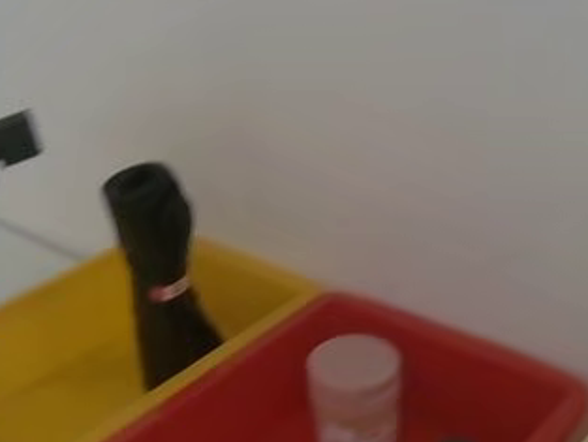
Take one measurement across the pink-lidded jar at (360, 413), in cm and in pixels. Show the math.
Physical span ≈ 4.6 cm
Opposite edges: (314, 413), (399, 413)
Apparent span = 399 - 314 = 85 px
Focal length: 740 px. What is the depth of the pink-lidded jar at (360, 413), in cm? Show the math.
Depth = focal length × physical span / apparent span = 740 × 4.6 / 85 = 40.0 cm
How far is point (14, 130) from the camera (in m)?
0.285
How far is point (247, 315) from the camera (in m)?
0.541
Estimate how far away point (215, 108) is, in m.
0.507
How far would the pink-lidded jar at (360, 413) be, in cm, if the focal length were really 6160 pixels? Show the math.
Depth = focal length × physical span / apparent span = 6160 × 4.6 / 85 = 333.4 cm
